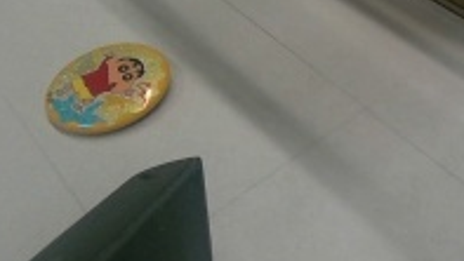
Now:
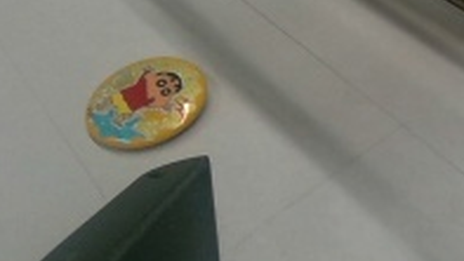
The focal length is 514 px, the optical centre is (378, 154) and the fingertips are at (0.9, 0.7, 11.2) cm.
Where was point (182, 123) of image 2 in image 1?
[144, 107]
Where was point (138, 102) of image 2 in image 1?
[100, 87]
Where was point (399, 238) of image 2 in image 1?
[362, 217]
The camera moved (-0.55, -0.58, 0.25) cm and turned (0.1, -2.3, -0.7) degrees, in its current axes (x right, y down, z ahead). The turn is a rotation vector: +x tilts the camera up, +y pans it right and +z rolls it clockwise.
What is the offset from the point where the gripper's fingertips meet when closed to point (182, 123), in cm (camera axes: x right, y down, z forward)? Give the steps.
In image 1: (144, 107)
Lens distortion: small
Without the rotation = (144, 107) rotated by (-0.1, 2.3, 0.7) degrees = (169, 106)
Shift in y = 106 - 123 = -17 px
Pixels from centre = 106 - 154 = -48 px
Depth = (focal length × move down - pixels from centre × move ahead) / shift = (514 × (-0.58) - (-48) × 0.25) / (-17) = (-298.12 - (-12)) / (-17) = -286.12 / (-17) = 16.8 cm
Right of the camera = (x - centre x) × depth / focal length = (182 - 378) × 16.8 / 514 = -6.4 cm
Down from the camera = (y - centre y) × depth / focal length = (123 - 154) × 16.8 / 514 = -1.0 cm
Offset = (right, down, depth) - fingertips = (-6.4, -1.0, 16.8) - (0.9, 0.7, 11.2) = (-7.3, -1.7, 5.6) cm
Between the fingers? no
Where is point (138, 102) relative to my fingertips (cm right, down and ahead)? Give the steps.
In image 1: (100, 87)
Lens distortion: small
Without the rotation = (100, 87) rotated by (-0.1, 2.3, 0.7) degrees = (127, 86)
Shift in y = 86 - 102 = -16 px
Pixels from centre = 86 - 154 = -68 px
Depth = (focal length × move down - pixels from centre × move ahead) / shift = (514 × (-0.58) - (-68) × 0.25) / (-16) = (-298.12 - (-17)) / (-16) = -281.12 / (-16) = 17.6 cm
Right of the camera = (x - centre x) × depth / focal length = (138 - 378) × 17.6 / 514 = -8.2 cm
Down from the camera = (y - centre y) × depth / focal length = (102 - 154) × 17.6 / 514 = -1.8 cm
Offset = (right, down, depth) - fingertips = (-8.2, -1.8, 17.6) - (0.9, 0.7, 11.2) = (-9.1, -2.5, 6.4) cm
Between the fingers? no
